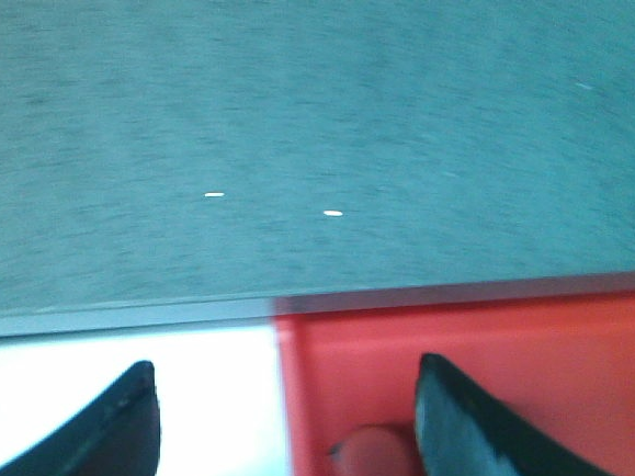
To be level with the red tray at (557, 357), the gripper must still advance 22.8 cm.
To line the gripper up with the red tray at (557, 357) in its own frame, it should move 18.2 cm right and 12.8 cm down.
